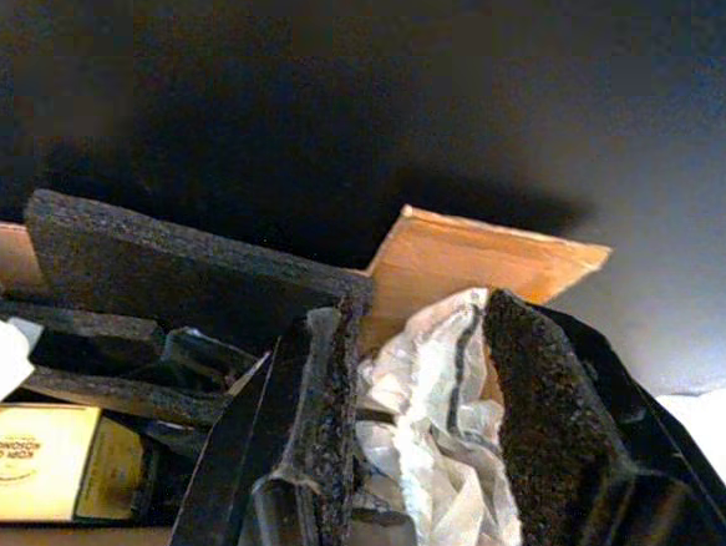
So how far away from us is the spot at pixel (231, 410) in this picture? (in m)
approx. 0.071 m
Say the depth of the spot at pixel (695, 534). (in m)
approx. 0.058 m
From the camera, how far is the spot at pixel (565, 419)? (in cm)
approx. 7.1 cm
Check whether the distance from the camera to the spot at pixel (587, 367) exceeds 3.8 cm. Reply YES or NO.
YES
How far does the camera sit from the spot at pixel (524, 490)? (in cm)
approx. 8.3 cm
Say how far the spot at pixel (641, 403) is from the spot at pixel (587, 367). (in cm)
approx. 0.8 cm
